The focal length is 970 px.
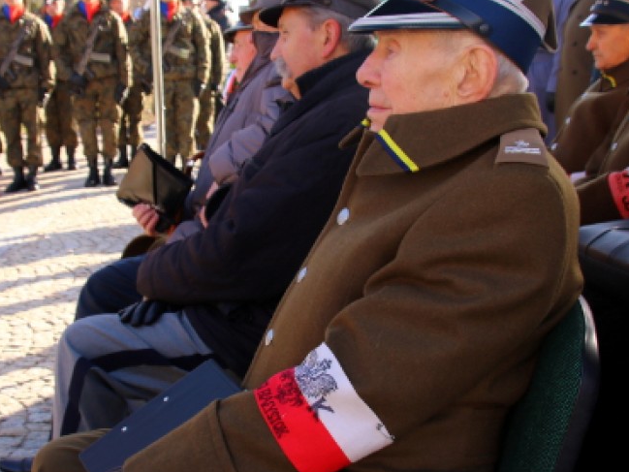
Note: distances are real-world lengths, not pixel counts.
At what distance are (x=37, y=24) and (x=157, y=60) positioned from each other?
776 cm

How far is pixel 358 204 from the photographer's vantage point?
71.8 inches

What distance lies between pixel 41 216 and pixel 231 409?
792cm

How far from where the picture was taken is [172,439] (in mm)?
1583

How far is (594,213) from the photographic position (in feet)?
9.75

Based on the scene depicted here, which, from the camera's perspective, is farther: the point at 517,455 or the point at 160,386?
the point at 160,386

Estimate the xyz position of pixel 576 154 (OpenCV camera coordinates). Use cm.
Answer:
(103, -32, 391)

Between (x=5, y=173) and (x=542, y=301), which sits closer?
(x=542, y=301)

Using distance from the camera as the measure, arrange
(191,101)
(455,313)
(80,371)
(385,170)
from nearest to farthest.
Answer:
(455,313) < (385,170) < (80,371) < (191,101)

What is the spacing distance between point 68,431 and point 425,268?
1492mm

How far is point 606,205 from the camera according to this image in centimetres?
295

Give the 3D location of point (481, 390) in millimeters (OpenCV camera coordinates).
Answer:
(267, 248, 1570)

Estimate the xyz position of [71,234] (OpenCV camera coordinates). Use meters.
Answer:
(-2.06, -0.02, 8.07)

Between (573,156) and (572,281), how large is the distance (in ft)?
7.96

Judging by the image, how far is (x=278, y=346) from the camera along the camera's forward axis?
72.4 inches

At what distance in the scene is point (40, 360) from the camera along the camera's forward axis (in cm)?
460

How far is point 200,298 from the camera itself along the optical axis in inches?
105

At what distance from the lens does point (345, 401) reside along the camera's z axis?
148cm

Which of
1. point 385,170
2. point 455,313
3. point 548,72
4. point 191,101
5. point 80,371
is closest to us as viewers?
point 455,313

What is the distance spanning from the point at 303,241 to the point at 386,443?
43.9 inches

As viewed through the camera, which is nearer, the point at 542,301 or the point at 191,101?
the point at 542,301

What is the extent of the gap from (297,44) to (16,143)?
29.1 feet

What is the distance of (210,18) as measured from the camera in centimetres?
1381
